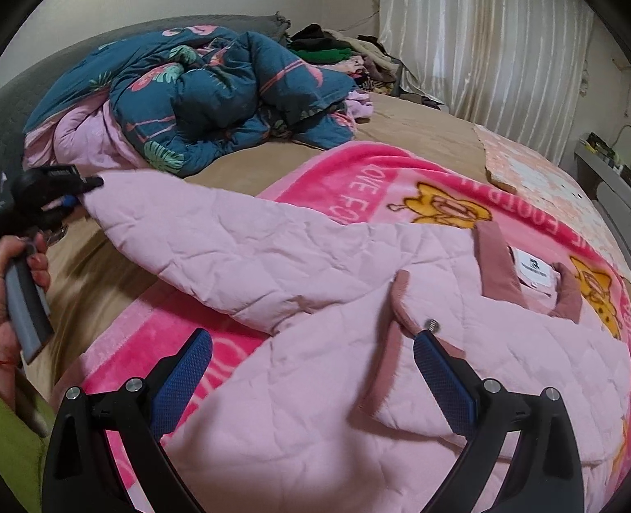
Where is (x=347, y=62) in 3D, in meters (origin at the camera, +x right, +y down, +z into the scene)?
(0.233, -1.412, 1.422)

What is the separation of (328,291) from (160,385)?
0.606 ft

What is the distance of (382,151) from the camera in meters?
0.527

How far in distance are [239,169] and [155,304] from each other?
37.0cm

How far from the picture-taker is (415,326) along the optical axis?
0.585 feet

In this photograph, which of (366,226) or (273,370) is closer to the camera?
(273,370)

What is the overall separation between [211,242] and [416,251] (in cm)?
23.9

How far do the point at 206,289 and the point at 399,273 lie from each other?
0.619 feet

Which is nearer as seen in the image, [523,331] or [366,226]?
[523,331]

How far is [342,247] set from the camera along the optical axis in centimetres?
28.5

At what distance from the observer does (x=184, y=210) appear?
0.266 meters

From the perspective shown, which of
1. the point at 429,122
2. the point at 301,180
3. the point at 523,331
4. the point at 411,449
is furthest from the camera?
the point at 429,122

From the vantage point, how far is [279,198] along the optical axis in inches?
16.62

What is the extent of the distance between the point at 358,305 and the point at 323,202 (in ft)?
0.754

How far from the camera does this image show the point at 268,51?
460 mm

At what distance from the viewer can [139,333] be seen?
9.00 inches

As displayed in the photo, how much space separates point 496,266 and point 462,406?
271mm

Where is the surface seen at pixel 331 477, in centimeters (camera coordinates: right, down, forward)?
(1.2, 15.5, 12.5)

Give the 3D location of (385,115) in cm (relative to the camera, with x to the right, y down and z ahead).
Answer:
(29.9, -60.7, 92.8)

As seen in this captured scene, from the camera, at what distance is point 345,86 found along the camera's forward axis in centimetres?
66.4

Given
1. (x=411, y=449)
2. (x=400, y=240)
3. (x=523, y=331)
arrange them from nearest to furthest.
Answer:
(x=411, y=449) → (x=523, y=331) → (x=400, y=240)

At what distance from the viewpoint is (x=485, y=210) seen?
0.415 meters

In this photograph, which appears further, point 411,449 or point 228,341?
point 228,341
